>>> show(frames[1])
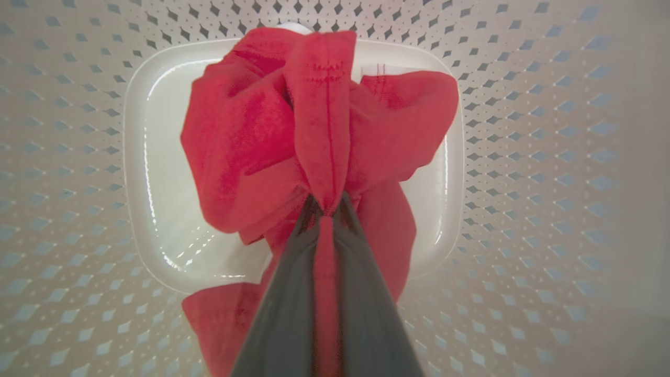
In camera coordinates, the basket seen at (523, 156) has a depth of 15.4 centimetres.
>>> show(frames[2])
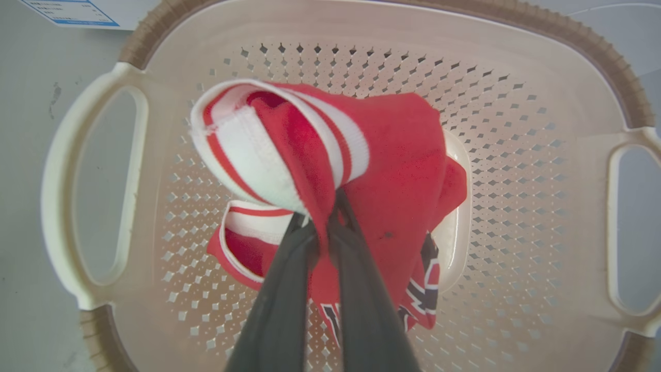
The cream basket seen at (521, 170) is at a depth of 21.6 centimetres.
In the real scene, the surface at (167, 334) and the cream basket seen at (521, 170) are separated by 29.3 centimetres, point to point.
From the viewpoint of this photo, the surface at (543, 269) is 19.0 centimetres away.
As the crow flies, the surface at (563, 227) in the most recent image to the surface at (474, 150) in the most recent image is 10.1 centimetres.
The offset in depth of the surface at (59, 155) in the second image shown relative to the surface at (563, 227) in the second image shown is -8.2 centimetres.
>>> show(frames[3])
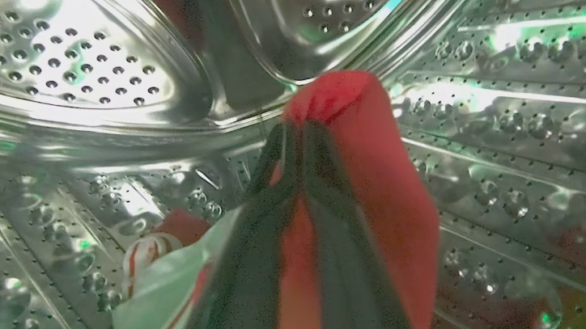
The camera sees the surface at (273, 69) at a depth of 34.3 centimetres.
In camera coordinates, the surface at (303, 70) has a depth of 34.8 centimetres.
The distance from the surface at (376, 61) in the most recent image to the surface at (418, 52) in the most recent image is 3.6 centimetres.
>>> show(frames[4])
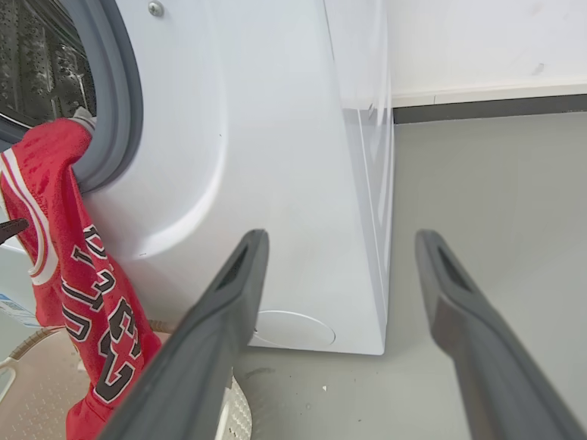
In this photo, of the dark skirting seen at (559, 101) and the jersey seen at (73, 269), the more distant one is the dark skirting.
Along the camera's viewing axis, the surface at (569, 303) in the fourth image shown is 48.3 centimetres out.
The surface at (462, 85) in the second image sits 19.6 centimetres from the camera.
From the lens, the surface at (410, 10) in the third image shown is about 31.5 centimetres away.
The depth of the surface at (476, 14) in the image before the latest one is 28.0 centimetres.
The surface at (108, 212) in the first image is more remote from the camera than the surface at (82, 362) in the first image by 4.6 centimetres.
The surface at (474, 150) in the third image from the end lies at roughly 25.5 centimetres from the camera.
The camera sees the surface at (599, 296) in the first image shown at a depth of 11.1 centimetres.
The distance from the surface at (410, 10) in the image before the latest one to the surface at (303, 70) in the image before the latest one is 10.5 centimetres.
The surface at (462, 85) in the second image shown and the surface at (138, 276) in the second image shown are 25.6 centimetres apart.
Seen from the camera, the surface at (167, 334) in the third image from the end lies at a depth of 15.1 centimetres.
